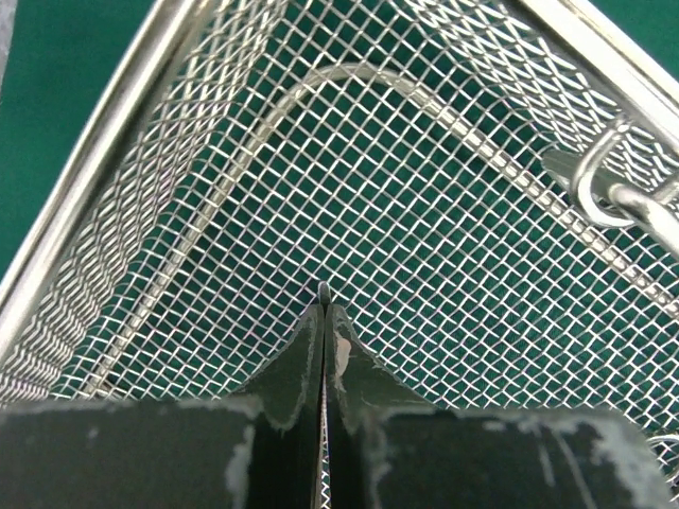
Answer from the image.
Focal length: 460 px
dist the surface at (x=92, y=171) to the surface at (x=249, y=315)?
The distance is about 92 millimeters.
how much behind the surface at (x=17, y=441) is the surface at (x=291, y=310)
123 millimeters, approximately.
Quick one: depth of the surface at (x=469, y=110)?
Roughly 131 millimeters from the viewpoint.
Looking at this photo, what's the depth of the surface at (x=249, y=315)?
I'd say 155 millimeters.
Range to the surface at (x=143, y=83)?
Estimated at 66 millimeters.
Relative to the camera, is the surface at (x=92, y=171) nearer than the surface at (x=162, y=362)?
Yes
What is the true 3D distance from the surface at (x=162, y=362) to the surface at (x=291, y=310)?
About 52 millimeters apart.
